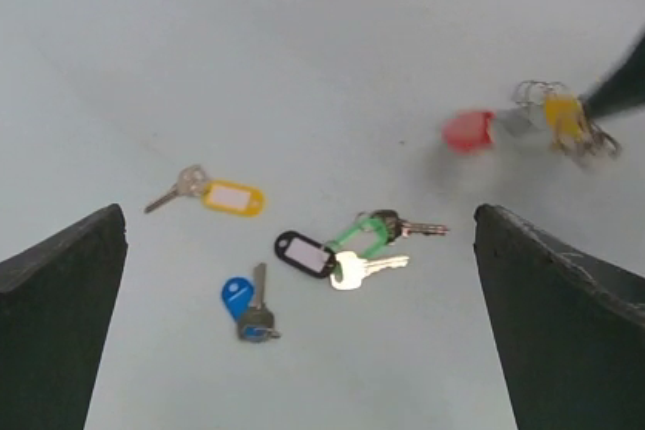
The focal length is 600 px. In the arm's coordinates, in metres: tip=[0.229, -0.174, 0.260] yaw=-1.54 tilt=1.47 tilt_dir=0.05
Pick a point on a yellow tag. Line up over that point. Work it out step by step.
Yellow tag: pixel (232, 198)
Spot straight below the gripper: (372, 409)
Gap right in the picture: about -0.093 m
Gap up in the picture: about 0.147 m
Picture right, in the arm's axes = (cos(yaw), sin(yaw)) = (cos(-1.54), sin(-1.54)) = (0.031, -1.000)
Picture up, in the arm's axes = (-sin(yaw), cos(yaw)) = (1.000, 0.031)
Move = gap right * picture right + gap up * picture up = -0.093 * (0.031, -1.000) + 0.147 * (1.000, 0.031) = (0.144, 0.098) m
Goal = tip + move = (0.229, -0.174) + (0.144, 0.098) = (0.373, -0.076) m
Length of the move = sqrt(0.144^2 + 0.098^2) = 0.174 m
Lined up already (within 0.02 m)? 0.174 >= 0.02, so no
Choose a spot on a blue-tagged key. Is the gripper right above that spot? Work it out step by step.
Blue-tagged key: pixel (235, 296)
Spot straight below the gripper: (372, 409)
Gap right in the picture: about -0.087 m
Gap up in the picture: about 0.073 m
Picture right, in the arm's axes = (cos(yaw), sin(yaw)) = (cos(-1.54), sin(-1.54)) = (0.031, -1.000)
Picture up, in the arm's axes = (-sin(yaw), cos(yaw)) = (1.000, 0.031)
Move = gap right * picture right + gap up * picture up = -0.087 * (0.031, -1.000) + 0.073 * (1.000, 0.031) = (0.070, 0.089) m
Goal = tip + move = (0.229, -0.174) + (0.070, 0.089) = (0.299, -0.085) m
Length of the move = sqrt(0.070^2 + 0.089^2) = 0.113 m
Lined up (within 0.02 m)? 0.113 >= 0.02, so no
